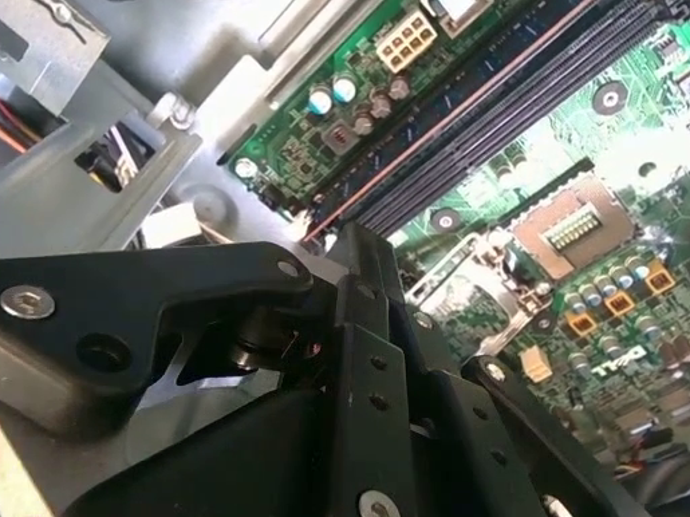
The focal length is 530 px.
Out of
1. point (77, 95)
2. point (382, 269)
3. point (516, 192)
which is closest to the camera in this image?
point (382, 269)

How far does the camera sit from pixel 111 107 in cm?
18.5

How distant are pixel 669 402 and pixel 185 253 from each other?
0.268 meters

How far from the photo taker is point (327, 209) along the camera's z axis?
0.630ft

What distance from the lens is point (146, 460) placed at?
0.209ft

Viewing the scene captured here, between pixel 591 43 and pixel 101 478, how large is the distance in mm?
185

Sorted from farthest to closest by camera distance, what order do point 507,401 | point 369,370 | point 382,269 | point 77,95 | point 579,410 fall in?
point 579,410
point 77,95
point 382,269
point 507,401
point 369,370

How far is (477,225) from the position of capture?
0.733ft

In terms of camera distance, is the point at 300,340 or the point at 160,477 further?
the point at 300,340

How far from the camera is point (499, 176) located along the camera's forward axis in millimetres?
205

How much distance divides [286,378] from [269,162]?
12.2cm

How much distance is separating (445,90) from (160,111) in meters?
0.103

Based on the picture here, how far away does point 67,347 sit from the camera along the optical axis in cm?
6.6

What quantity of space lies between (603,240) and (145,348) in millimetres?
200

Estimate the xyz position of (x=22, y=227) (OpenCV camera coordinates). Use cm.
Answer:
(-8.0, -0.8, 12.9)

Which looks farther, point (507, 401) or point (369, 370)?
point (507, 401)

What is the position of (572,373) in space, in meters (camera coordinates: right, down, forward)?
(0.115, 0.058, 0.266)

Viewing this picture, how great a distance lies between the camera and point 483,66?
0.168 m

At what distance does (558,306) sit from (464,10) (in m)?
0.142

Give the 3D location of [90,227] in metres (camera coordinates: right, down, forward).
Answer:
(-0.070, -0.009, 0.146)

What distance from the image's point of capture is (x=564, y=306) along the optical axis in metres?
0.242

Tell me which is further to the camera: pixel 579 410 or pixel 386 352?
pixel 579 410

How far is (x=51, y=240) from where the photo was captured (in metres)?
0.133
